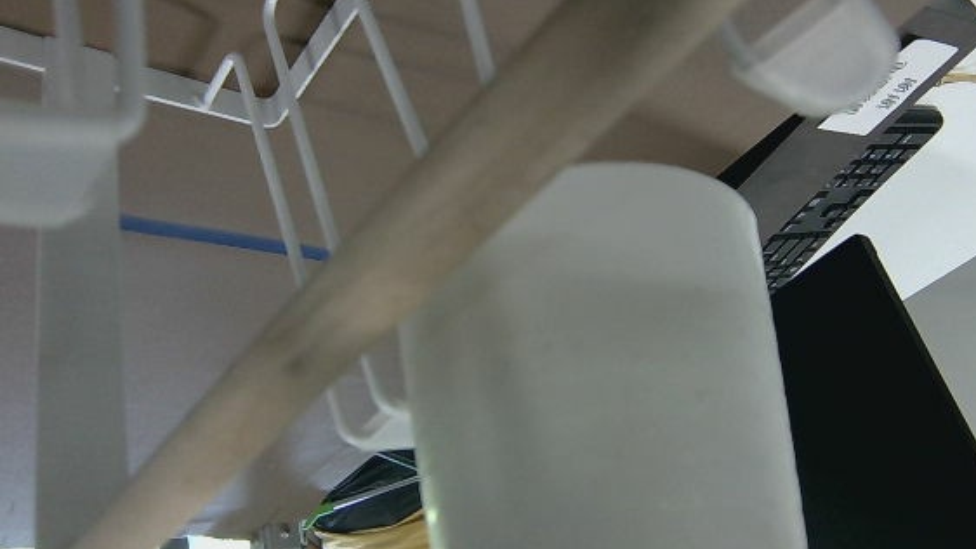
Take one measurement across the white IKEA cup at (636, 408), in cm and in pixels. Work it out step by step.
True size ≈ 6.0 cm
Opposite edges: (416, 442), (782, 387)
Size in the image = √((782 − 416)² + (442 − 387)²) = 370 px
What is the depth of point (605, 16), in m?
0.079
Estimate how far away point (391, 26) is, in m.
0.296
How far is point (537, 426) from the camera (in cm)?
11.2
